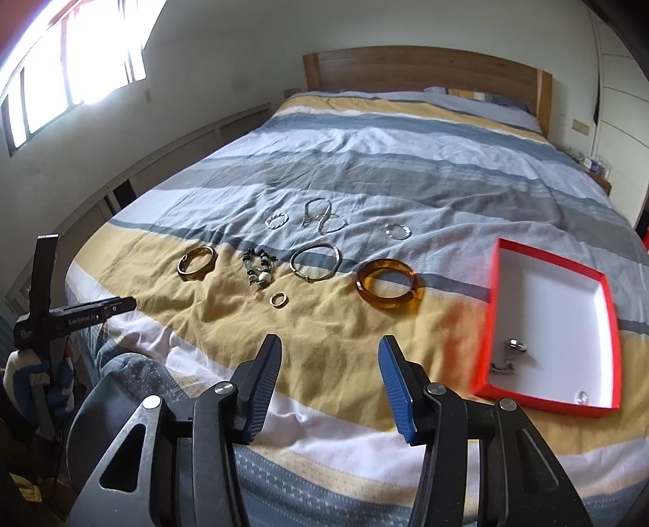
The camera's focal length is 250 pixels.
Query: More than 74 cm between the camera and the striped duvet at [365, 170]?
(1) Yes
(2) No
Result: (2)
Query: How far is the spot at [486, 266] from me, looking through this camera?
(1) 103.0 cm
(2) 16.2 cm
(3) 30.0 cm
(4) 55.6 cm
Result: (3)
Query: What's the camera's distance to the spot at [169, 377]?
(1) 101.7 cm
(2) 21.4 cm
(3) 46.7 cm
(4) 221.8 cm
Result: (2)
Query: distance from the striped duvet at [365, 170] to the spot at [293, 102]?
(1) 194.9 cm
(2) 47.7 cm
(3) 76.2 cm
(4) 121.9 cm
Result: (4)
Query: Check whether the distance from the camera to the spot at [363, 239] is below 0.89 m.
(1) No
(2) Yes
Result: (2)
